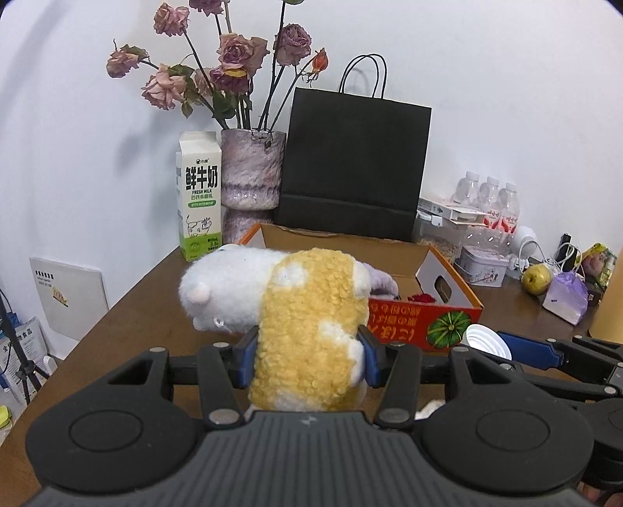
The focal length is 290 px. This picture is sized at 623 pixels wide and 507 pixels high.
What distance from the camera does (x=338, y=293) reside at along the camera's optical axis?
5.42 inches

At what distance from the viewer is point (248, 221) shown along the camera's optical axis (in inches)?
21.16

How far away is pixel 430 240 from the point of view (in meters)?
0.546

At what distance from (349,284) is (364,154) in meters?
0.406

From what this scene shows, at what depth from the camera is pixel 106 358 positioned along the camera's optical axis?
255 millimetres

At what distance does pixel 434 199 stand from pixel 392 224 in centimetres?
13.8

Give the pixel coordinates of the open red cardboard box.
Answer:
[421, 332]

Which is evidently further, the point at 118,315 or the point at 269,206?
the point at 269,206

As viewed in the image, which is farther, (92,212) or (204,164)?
(92,212)

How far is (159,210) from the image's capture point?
650mm

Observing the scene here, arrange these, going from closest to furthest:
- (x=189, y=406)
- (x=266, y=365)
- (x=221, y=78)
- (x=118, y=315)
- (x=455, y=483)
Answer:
1. (x=455, y=483)
2. (x=266, y=365)
3. (x=189, y=406)
4. (x=118, y=315)
5. (x=221, y=78)

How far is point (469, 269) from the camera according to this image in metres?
0.542

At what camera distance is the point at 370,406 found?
0.248m

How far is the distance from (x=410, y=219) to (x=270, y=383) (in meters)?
0.470

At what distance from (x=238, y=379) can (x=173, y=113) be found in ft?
2.206

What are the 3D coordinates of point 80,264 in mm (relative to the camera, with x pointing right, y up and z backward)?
(-736, -11, -718)

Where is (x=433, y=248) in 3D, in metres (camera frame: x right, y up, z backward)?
(0.226, 0.022, -0.499)

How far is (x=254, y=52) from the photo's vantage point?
1.134 ft
